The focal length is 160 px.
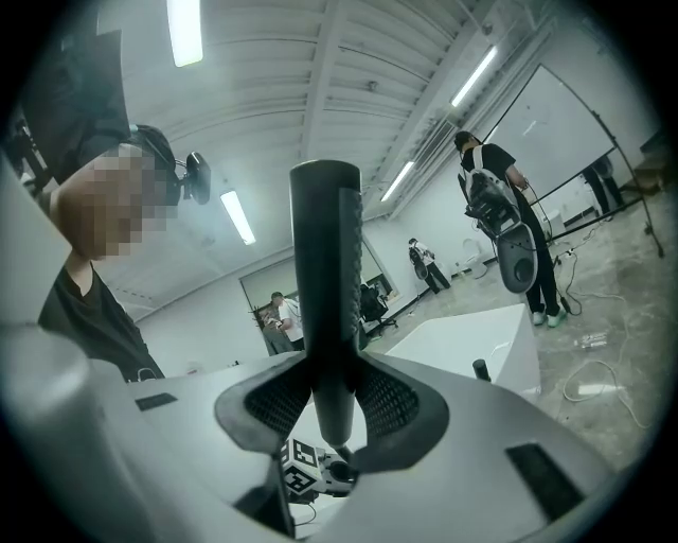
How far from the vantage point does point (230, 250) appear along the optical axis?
268.7 cm

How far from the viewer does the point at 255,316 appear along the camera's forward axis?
3104mm

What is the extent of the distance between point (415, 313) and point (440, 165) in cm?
332.0

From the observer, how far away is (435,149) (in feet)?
7.45

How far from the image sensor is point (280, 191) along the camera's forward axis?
2.15 m

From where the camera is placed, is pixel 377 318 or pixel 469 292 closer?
pixel 469 292

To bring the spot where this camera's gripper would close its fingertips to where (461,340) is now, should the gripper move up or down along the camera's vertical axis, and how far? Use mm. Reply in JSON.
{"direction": "down", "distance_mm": 348}

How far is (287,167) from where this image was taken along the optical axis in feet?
5.98

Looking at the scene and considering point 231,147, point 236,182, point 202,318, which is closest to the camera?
point 231,147

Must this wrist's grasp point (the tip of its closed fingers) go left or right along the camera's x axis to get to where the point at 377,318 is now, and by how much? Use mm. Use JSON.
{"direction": "right", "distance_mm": 888}

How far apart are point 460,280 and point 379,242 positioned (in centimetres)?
227.5

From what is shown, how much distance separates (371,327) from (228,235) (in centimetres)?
332.4

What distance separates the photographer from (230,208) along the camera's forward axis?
1.55 meters

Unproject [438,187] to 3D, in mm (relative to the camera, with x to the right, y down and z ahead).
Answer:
(2393, -2039, 3113)

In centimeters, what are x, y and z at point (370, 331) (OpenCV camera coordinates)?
(75.4, 126.5, 337.5)

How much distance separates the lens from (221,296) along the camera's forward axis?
9.863ft

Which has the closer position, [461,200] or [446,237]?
[461,200]

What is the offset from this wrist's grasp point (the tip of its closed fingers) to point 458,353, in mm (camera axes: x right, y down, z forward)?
(772, 446, 692)

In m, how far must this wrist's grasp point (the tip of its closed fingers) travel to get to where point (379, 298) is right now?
3.54

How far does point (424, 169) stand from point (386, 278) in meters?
2.77

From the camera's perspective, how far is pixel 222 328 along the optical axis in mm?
2815

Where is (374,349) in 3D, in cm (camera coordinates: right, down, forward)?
(66.6, 130.6, 258.5)

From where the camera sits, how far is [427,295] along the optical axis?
12.530 feet

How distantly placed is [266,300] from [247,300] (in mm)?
411

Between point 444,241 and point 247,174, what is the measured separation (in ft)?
14.20

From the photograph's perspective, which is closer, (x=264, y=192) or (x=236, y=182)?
(x=236, y=182)

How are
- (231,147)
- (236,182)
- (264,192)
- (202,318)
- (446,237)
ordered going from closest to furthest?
(231,147)
(236,182)
(264,192)
(202,318)
(446,237)
